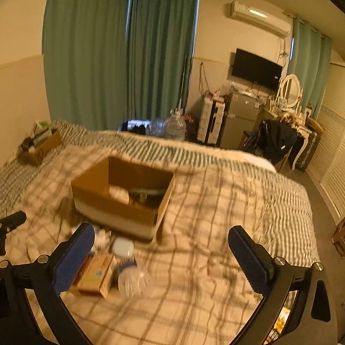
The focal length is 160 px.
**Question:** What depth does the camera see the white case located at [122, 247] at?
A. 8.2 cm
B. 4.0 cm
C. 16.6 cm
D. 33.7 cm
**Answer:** D. 33.7 cm

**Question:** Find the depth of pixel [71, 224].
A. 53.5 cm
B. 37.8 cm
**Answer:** B. 37.8 cm

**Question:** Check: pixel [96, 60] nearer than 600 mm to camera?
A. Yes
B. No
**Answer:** B. No

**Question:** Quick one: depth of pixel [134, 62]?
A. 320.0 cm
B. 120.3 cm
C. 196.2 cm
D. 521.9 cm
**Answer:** C. 196.2 cm

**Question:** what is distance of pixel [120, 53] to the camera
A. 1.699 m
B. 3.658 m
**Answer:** A. 1.699 m

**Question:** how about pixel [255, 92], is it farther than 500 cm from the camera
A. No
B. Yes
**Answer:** A. No

